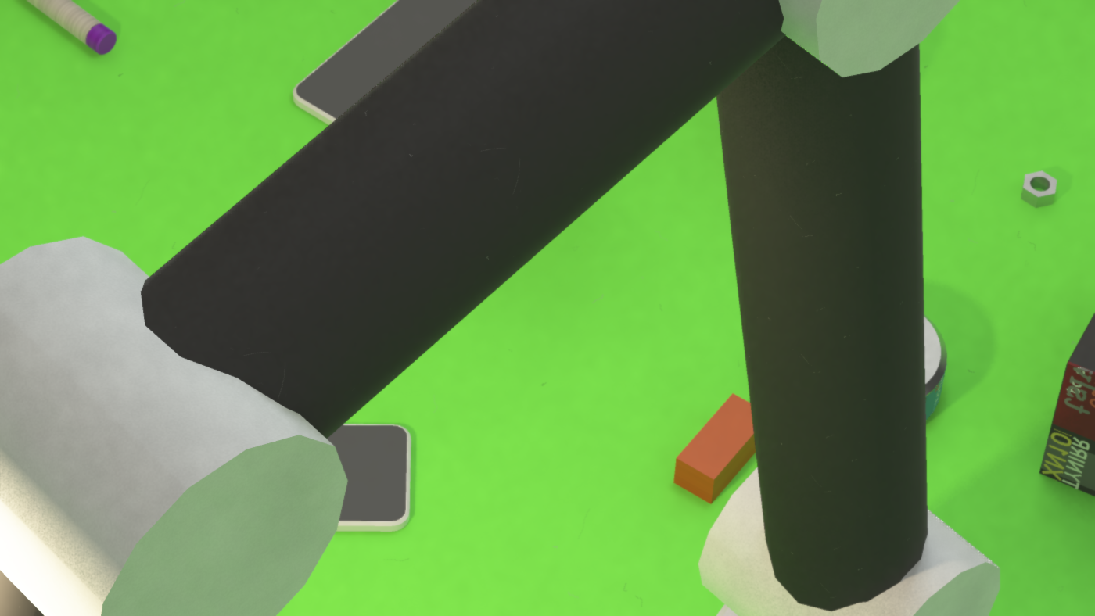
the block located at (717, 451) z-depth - 1.68 m
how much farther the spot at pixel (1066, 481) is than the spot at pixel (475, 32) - 0.69 m
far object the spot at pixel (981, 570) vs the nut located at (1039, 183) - The nut located at (1039, 183)
